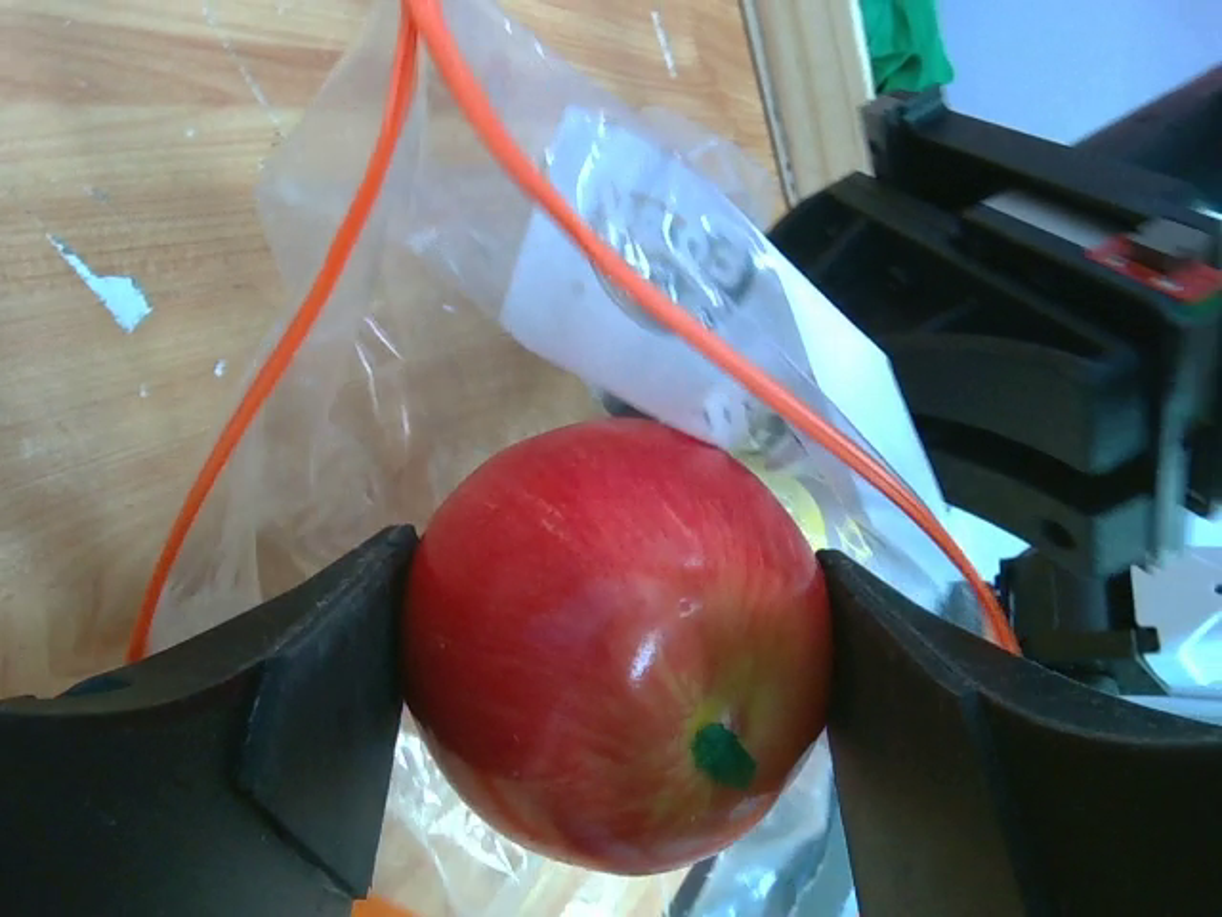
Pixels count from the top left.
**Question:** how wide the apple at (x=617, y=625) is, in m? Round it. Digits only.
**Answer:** 0.07

